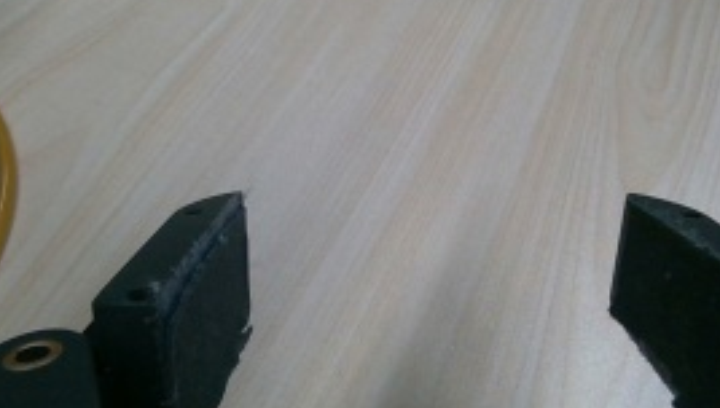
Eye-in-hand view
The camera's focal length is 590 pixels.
(1) Need to know how much deeper the spot at pixel (x=578, y=387) is than the spot at pixel (x=194, y=288).
A: 1.5 centimeters
B: 7.3 centimeters
C: 16.0 centimeters
D: 3.4 centimeters
Solution: B
(2) When you look at this photo, can you tell me which of the two, the spot at pixel (x=299, y=183) or the spot at pixel (x=522, y=361), is positioned farther away from the camera that took it?
A: the spot at pixel (x=299, y=183)
B: the spot at pixel (x=522, y=361)
Solution: A
(3) How far is the spot at pixel (x=705, y=55) from me, looking through this camera?
A: 42.5 centimeters
B: 155.3 centimeters
C: 81.2 centimeters
D: 22.2 centimeters
Solution: D
